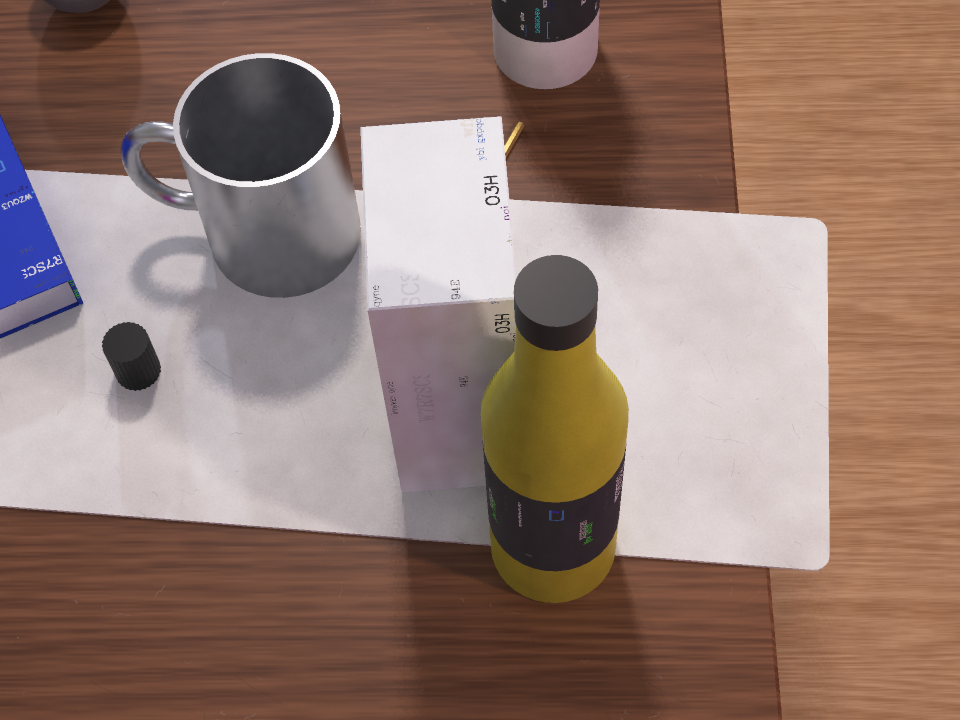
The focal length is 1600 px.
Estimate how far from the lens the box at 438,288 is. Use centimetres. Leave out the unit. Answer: 63.6
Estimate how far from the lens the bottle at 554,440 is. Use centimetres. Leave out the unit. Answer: 62.0
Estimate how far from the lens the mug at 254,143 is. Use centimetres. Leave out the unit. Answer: 85.0
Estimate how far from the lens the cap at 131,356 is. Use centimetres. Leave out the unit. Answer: 79.3
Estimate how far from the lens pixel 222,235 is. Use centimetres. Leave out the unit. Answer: 80.4
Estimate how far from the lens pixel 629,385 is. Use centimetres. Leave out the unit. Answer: 80.9
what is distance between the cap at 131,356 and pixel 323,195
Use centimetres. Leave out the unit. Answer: 12.5
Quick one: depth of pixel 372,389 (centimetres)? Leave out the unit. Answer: 81.3
